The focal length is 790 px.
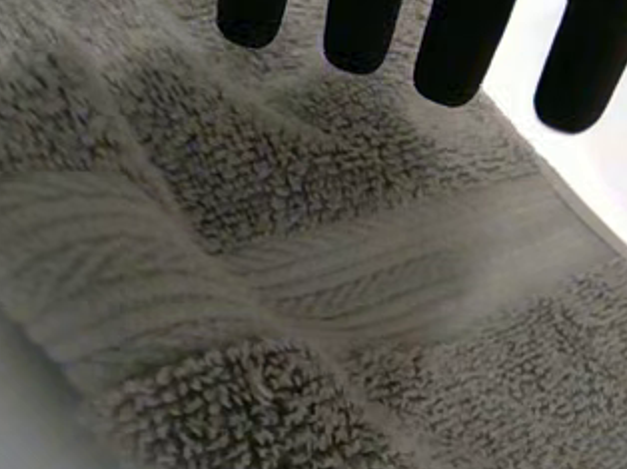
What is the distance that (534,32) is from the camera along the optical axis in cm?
34.5

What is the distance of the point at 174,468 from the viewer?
0.422 feet

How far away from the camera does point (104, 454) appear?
13.0 centimetres

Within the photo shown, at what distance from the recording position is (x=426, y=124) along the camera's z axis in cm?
23.0

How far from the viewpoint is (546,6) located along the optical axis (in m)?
0.37
